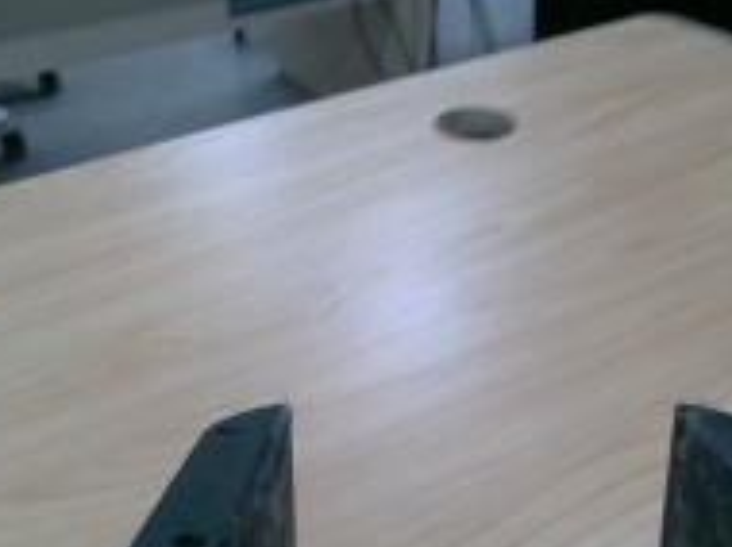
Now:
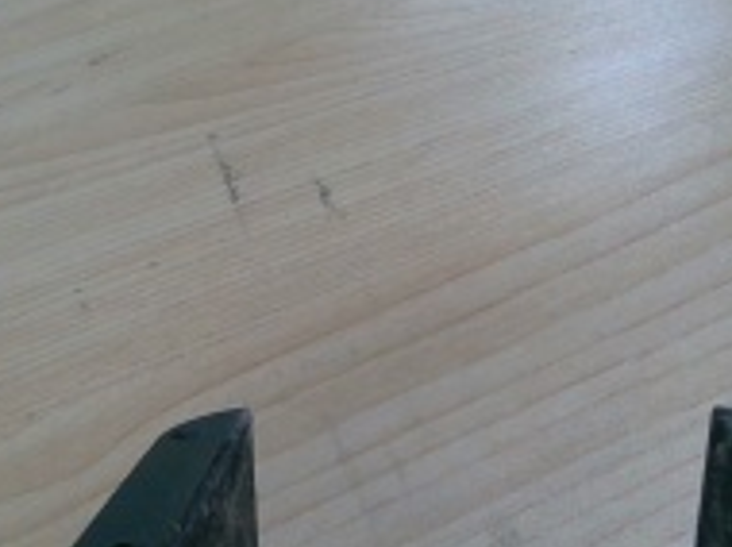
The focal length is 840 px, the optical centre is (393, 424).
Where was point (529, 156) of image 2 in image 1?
out of view
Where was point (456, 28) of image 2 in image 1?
[13, 544]
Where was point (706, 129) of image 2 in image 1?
out of view
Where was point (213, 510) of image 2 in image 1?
on the gripper
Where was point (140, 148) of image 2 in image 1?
out of view
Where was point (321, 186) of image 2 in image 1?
out of view
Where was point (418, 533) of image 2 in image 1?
out of view
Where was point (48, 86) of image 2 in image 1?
out of view
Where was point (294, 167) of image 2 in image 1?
out of view
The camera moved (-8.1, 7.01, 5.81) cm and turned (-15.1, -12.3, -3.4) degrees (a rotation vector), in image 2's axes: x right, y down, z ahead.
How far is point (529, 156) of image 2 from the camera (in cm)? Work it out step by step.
Match in image 1: out of view, so can't triangulate
Estimated depth ≈ 20.4 cm
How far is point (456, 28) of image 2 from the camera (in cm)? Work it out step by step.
Match in image 1: (13, 544)
Lens distortion: small
Without the rotation = (13, 544) rotated by (15.1, 12.3, 3.4) degrees = (215, 304)
Shift in y = 304 − 28 = 276 px
Pixels from centre = 304 − 424 = -120 px
Depth = (focal length × move down − pixels from centre × move ahead) / shift = (840 × 7.01 − (-120) × 5.81) / 276 = (5888.4 − (-697.2)) / 276 = 6585.6 / 276 = 23.9 cm
